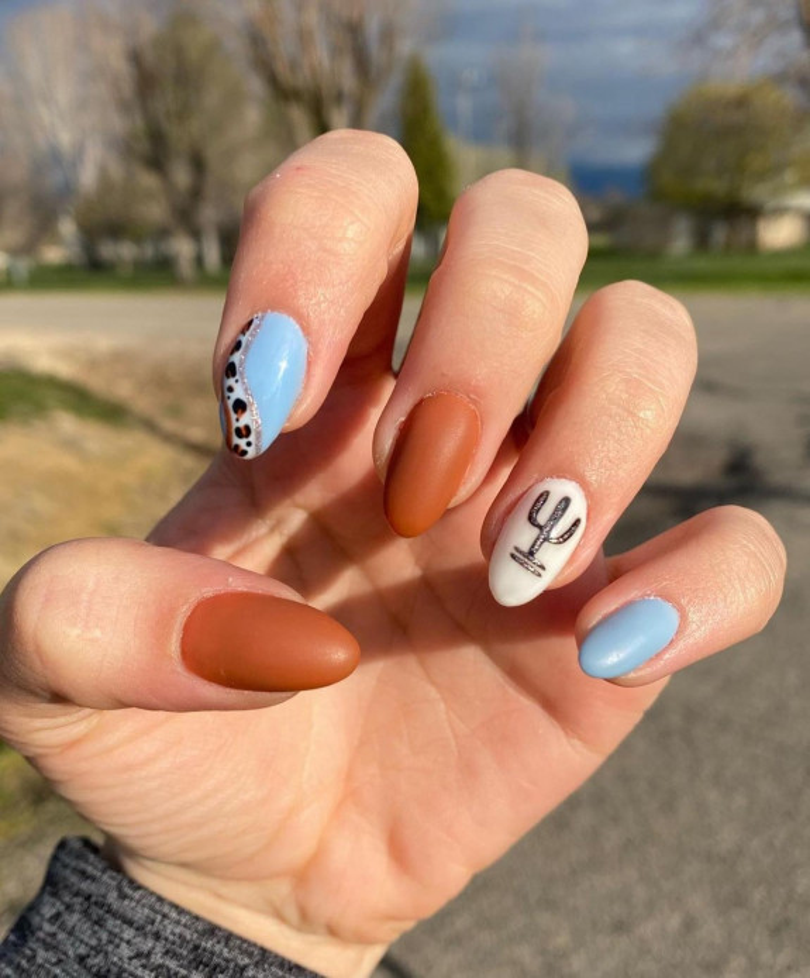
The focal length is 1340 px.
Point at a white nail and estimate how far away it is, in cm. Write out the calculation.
Position in the image: (537, 541)
Edge pixels: (499, 603), (572, 482)
Size in the image = sqrt((572 - 499)**2 + (603 - 482)**2) = 141 px
Physical size ~ 1.7 cm
Distance from the camera = focal length * physical size / size in the image = 1340 * 1.7 / 141 = 16.2 cm
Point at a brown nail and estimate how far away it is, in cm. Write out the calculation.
Position in the image: (265, 644)
Edge pixels: (183, 634), (358, 655)
Size in the image = sqrt((358 - 183)**2 + (655 - 634)**2) = 176 px
Physical size ~ 1.9 cm
Distance from the camera = focal length * physical size / size in the image = 1340 * 1.9 / 176 = 14.5 cm
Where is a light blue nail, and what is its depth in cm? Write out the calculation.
Position in the image: (262, 382)
Edge pixels: (241, 457), (281, 313)
Size in the image = sqrt((281 - 241)**2 + (457 - 313)**2) = 149 px
Physical size ~ 1.7 cm
Distance from the camera = focal length * physical size / size in the image = 1340 * 1.7 / 149 = 15.3 cm
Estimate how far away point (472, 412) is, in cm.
16.4
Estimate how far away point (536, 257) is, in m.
0.176
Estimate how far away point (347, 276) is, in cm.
16.1
